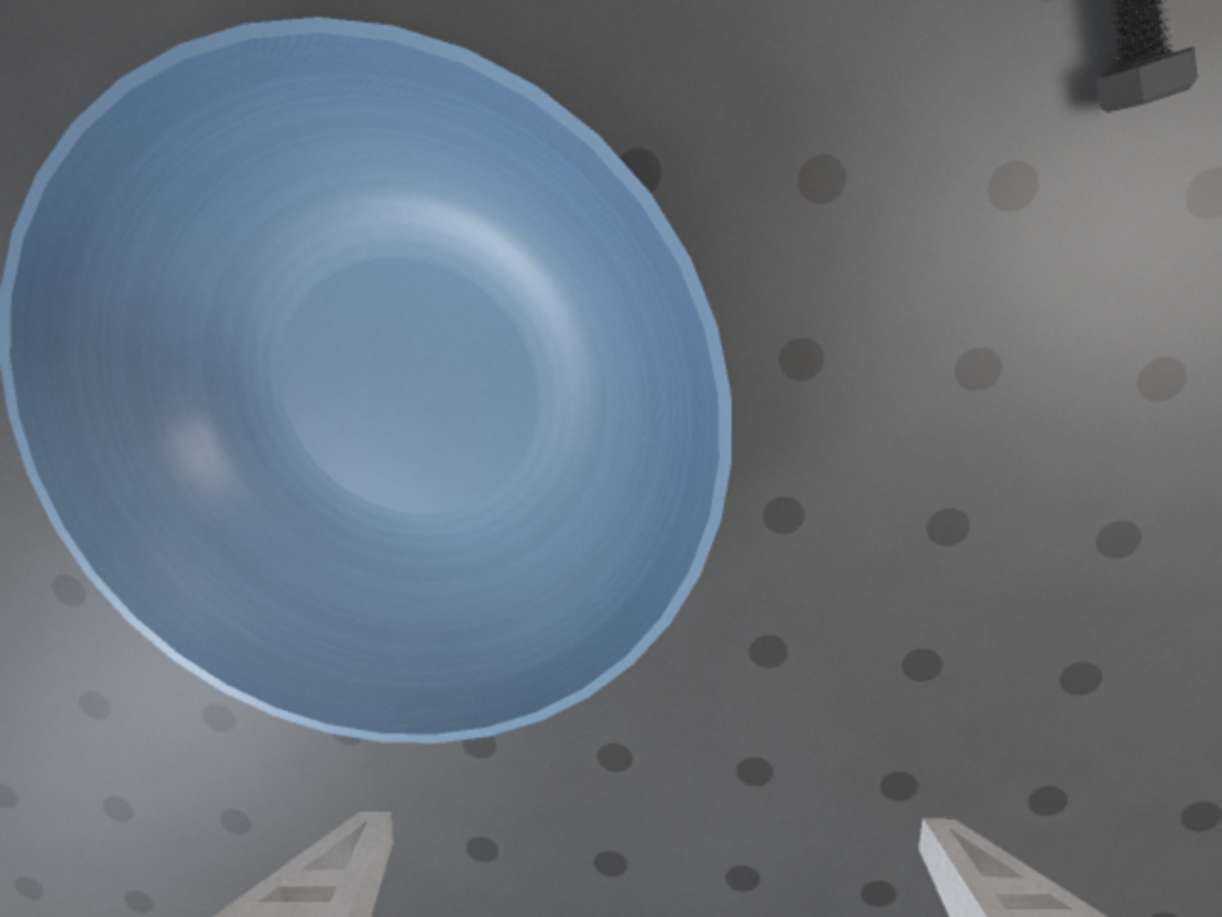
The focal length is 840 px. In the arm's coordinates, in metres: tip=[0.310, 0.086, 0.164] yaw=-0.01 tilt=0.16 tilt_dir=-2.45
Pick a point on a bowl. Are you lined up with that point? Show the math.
Bowl: at (365, 381)
Going straight down, the gripper lands at: (682, 501)
Gap right in the picture ≈ -0.097 m
Gap up in the picture ≈ 0.019 m
Picture right, in the arm's axes = (cos(yaw), sin(yaw)) = (cos(-0.01), sin(-0.01)) = (1.000, -0.010)
Picture up, in the arm's axes = (-sin(yaw), cos(yaw)) = (0.010, 1.000)
Move = gap right × picture right + gap up × picture up = -0.097 × (1.000, -0.010) + 0.019 × (0.010, 1.000) = (-0.097, 0.020) m
Goal = tip + move = (0.310, 0.086) + (-0.097, 0.020) = (0.213, 0.106) m
Distance to move = √((-0.097)² + 0.020²) = 0.099 m
Lined up (within 0.02 m)? 0.099 ≥ 0.02, so no
